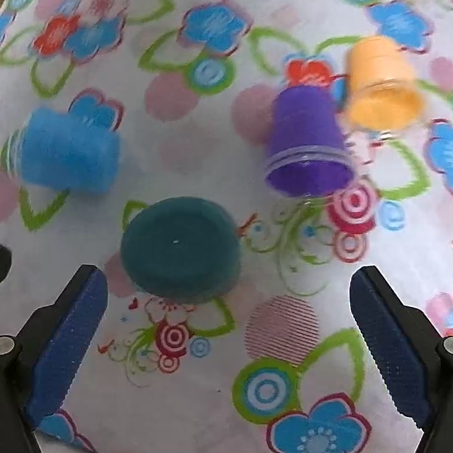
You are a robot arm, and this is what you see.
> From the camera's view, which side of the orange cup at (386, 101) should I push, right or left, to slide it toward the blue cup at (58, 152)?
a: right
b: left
a
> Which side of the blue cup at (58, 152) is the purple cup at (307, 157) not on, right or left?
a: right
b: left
b
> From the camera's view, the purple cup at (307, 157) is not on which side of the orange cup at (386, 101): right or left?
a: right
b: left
a
